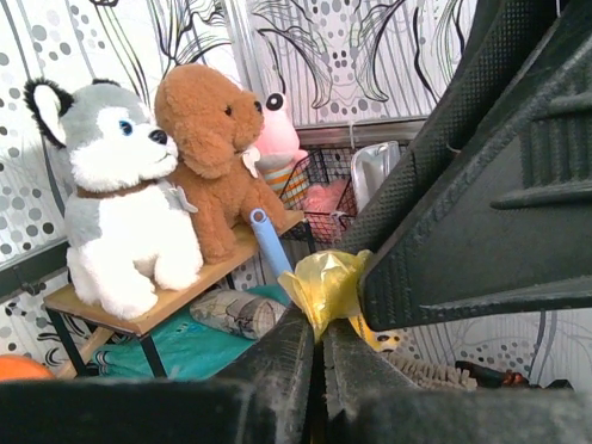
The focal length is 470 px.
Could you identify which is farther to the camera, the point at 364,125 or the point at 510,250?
the point at 364,125

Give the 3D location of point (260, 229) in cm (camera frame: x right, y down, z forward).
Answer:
(-4.2, 1.0, 56.6)

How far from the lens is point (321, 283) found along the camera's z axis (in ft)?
0.39

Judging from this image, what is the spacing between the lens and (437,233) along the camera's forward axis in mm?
102

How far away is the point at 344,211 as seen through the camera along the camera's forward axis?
66.3 centimetres

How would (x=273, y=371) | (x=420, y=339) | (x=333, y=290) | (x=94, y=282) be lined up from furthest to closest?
(x=420, y=339) → (x=94, y=282) → (x=333, y=290) → (x=273, y=371)

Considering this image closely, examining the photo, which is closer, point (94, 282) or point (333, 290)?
point (333, 290)

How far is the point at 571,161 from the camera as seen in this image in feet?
0.30

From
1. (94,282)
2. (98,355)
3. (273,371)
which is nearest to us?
(273,371)

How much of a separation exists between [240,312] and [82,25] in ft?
1.42

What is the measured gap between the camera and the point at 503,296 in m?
0.10

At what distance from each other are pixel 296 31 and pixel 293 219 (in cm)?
34.0

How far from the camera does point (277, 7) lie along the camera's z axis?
2.575 ft

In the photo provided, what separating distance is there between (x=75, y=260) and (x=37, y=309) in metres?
0.16

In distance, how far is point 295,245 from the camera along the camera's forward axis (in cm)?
75.7

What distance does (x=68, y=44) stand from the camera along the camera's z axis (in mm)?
631

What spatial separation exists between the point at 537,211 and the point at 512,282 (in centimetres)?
1.7

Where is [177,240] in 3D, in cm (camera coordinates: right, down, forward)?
(-12.9, 2.1, 51.5)

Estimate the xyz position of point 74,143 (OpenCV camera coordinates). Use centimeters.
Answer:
(-20.5, -7.2, 44.5)

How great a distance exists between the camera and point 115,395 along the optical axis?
0.112 ft

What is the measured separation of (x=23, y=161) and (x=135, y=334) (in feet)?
0.94

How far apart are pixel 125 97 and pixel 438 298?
454 mm
